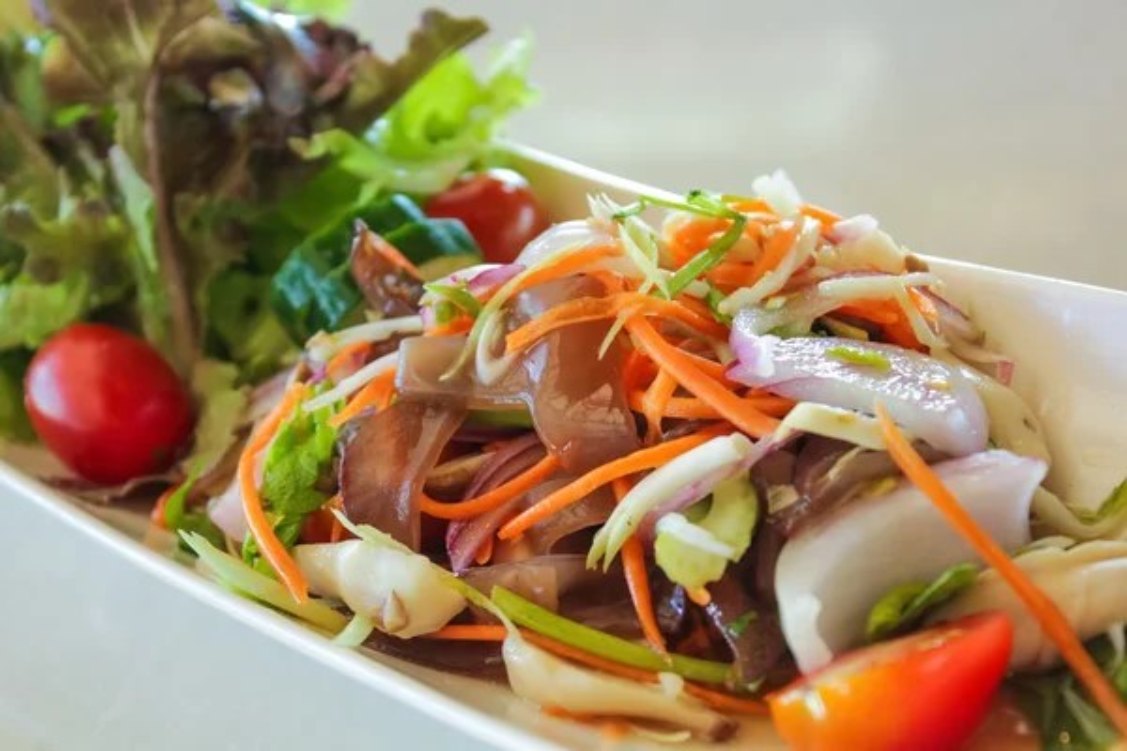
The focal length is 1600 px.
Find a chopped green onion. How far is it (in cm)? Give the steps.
Position in the image: (605, 641)
Edges: (491, 597), (725, 682)
Apparent size = √((725 − 491)² + (682 − 597)²) = 249 px
Real size ≈ 3.6 cm
Depth = focal length × real size ÷ apparent size = 1600 × 3.6 ÷ 249 = 23.1 cm
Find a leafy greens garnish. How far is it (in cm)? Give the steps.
Position in the image: (917, 601)
Edges: (866, 631), (977, 567)
Apparent size = √((977 − 866)² + (631 − 567)²) = 128 px
Real size ≈ 1.8 cm
Depth = focal length × real size ÷ apparent size = 1600 × 1.8 ÷ 128 = 22.5 cm
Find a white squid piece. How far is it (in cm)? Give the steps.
Position in the image: (893, 549)
Edges: (780, 618), (1039, 460)
Apparent size = √((1039 − 780)² + (618 − 460)²) = 303 px
Real size ≈ 4.2 cm
Depth = focal length × real size ÷ apparent size = 1600 × 4.2 ÷ 303 = 22.2 cm
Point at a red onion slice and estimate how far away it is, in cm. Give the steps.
Position in the image: (864, 385)
Edges: (731, 344), (987, 419)
Apparent size = √((987 − 731)² + (419 − 344)²) = 267 px
Real size ≈ 3.9 cm
Depth = focal length × real size ÷ apparent size = 1600 × 3.9 ÷ 267 = 23.4 cm
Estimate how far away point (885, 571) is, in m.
0.223
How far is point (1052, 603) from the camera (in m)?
0.217
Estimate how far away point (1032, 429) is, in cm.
25.2
